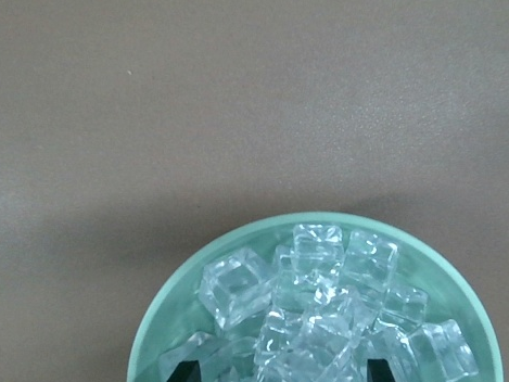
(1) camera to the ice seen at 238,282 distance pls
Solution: 161 mm.
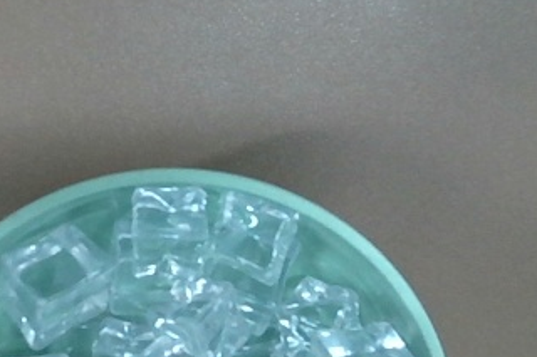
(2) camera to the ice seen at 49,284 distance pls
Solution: 166 mm.
